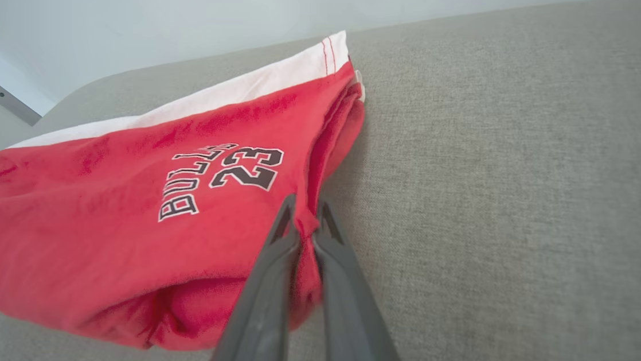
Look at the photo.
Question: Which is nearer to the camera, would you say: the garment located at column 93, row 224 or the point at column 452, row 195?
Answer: Pretty sure it's the point at column 452, row 195.

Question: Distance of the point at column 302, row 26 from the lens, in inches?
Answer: It's roughly 17.8 in from the lens.

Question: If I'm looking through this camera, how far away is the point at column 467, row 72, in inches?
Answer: About 7.1 in from the camera.

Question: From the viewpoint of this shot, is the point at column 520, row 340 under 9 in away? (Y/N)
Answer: Y

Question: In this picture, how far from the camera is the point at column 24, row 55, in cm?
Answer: 68.5 cm from the camera.

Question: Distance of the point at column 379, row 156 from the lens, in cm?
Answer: Roughly 15.7 cm from the viewpoint.

